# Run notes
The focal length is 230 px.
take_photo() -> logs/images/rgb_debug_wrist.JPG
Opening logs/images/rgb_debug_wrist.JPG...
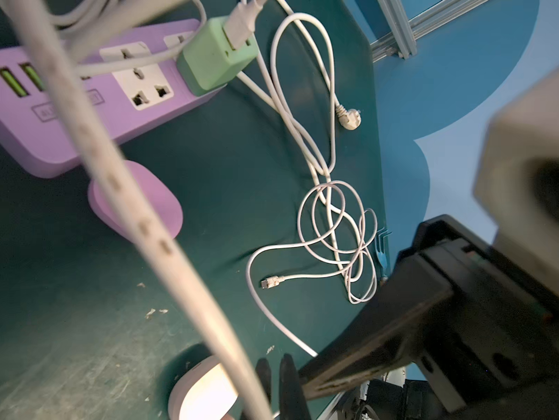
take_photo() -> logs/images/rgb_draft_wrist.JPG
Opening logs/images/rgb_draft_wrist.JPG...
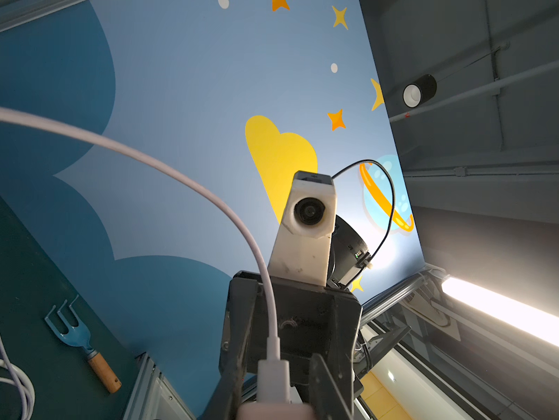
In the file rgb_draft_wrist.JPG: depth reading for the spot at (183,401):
64.8 centimeters
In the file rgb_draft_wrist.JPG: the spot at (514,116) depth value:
172.2 centimeters
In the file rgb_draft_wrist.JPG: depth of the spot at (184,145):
55.9 centimeters
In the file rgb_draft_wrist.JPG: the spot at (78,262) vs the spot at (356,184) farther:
the spot at (356,184)
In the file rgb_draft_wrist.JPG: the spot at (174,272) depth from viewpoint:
59.4 centimeters
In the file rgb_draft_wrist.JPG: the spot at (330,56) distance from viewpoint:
62.5 centimeters
